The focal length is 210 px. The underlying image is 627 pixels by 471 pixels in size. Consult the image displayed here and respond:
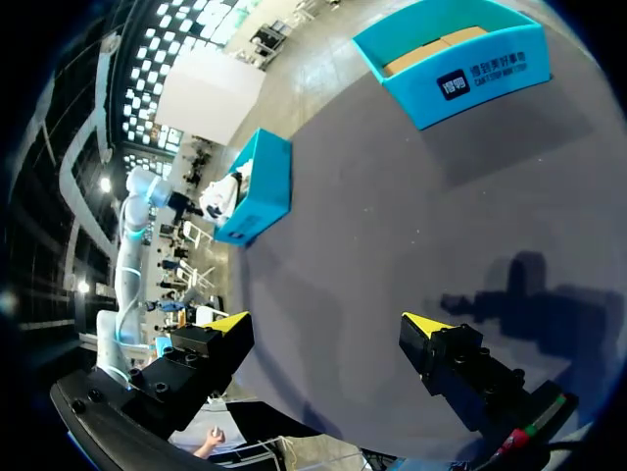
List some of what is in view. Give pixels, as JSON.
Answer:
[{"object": "sneaker", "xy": [219, 198]}]

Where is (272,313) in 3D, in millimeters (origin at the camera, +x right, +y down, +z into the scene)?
(-168, 224, 595)

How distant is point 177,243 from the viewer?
6.297 meters

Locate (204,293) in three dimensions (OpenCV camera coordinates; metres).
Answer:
(-2.971, 1.273, 4.230)

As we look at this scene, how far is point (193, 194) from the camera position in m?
6.444

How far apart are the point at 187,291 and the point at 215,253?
4.235ft

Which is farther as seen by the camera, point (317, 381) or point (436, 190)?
point (317, 381)

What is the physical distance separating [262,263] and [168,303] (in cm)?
316.3

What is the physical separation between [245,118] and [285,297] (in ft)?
19.930

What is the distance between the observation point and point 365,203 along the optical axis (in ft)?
1.355

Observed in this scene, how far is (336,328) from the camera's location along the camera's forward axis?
1.344ft

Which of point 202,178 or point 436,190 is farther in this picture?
point 202,178

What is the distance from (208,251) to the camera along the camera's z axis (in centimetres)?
456.2

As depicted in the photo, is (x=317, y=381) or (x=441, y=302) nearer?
(x=441, y=302)

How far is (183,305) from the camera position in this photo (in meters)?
2.758

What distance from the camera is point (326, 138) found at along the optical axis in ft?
1.799

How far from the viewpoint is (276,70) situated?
4.201 metres

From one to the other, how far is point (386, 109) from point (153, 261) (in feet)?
27.158
